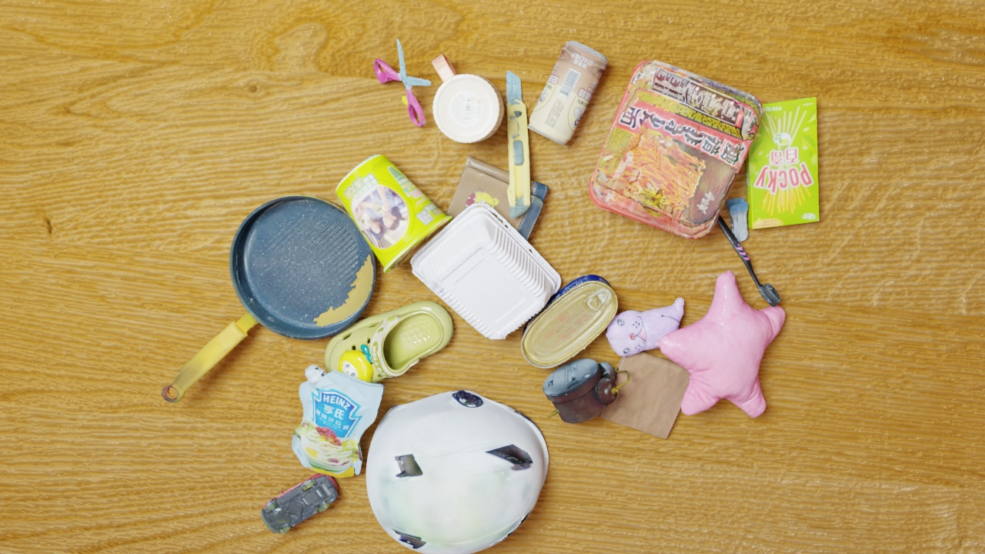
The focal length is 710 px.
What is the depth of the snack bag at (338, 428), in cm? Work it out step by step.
Edges: (344, 373), (315, 471)
True size ≈ 14.1 cm
Apparent size = sqrt((344 - 315)^2 + (471 - 373)^2) = 102 px
Depth = focal length * true size / apparent size = 710 * 14.1 / 102 = 98.1 cm
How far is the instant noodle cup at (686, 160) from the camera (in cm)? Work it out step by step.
Edges: (706, 77), (649, 224)
True size ≈ 19.5 cm
Apparent size = sqrt((706 - 649)^2 + (224 - 77)^2) = 158 px
Depth = focal length * true size / apparent size = 710 * 19.5 / 158 = 87.6 cm
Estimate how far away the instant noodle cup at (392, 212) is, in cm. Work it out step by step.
Edges: (352, 169), (418, 246)
True size ≈ 12.9 cm
Apparent size = sqrt((418 - 352)^2 + (246 - 169)^2) = 101 px
Depth = focal length * true size / apparent size = 710 * 12.9 / 101 = 90.7 cm
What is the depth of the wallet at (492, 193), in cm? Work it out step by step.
Edges: (457, 184), (539, 215)
True size ≈ 11.5 cm
Apparent size = sqrt((539 - 457)^2 + (215 - 184)^2) = 88 px
Depth = focal length * true size / apparent size = 710 * 11.5 / 88 = 92.8 cm
